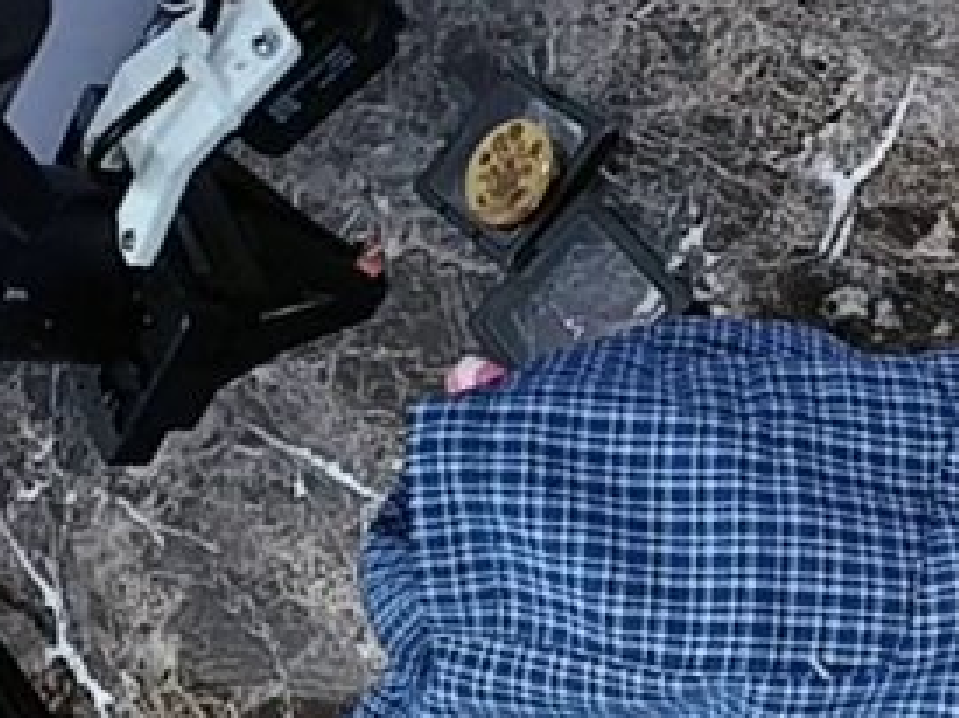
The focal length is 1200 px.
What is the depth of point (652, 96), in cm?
45.5
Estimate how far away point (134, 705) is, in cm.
50.9
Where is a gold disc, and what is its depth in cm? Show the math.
Pixel: (509, 173)
Edge pixels: (511, 120), (511, 225)
Apparent span = 225 - 120 = 105 px
Physical span: about 4.3 cm
Depth = focal length * physical span / apparent span = 1200 * 4.3 / 105 = 49.1 cm
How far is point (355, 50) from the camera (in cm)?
31.0
